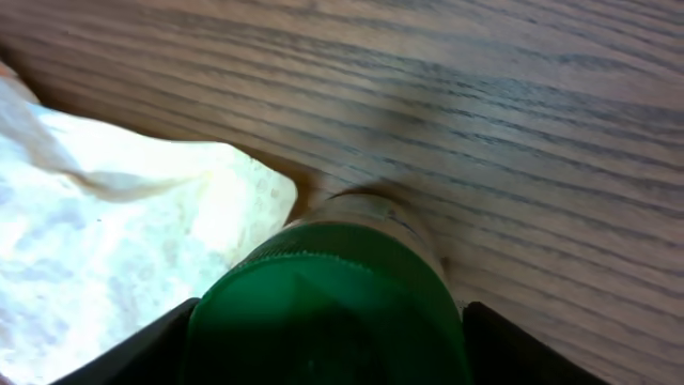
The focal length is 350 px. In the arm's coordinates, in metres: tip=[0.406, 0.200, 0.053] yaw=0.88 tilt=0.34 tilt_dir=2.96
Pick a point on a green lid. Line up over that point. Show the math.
Green lid: pixel (332, 314)
Where the gripper would land: (338, 318)
Gap right in the image ≈ 0.003 m
Gap up in the image ≈ 0.013 m
Image right, in the arm's axes = (cos(yaw), sin(yaw)) = (cos(0.88), sin(0.88)) = (0.637, 0.771)
Image up, in the arm's axes = (-sin(yaw), cos(yaw)) = (-0.771, 0.637)
Move = gap right × image right + gap up × image up = 0.003 × (0.637, 0.771) + 0.013 × (-0.771, 0.637) = (-0.008, 0.011) m
New position = tip + move = (0.406, 0.200) + (-0.008, 0.011) = (0.398, 0.211) m
Distance to move = √((-0.008)² + 0.011²) = 0.014 m
Already lined up (within 0.02 m)? 0.014 < 0.02, so yes
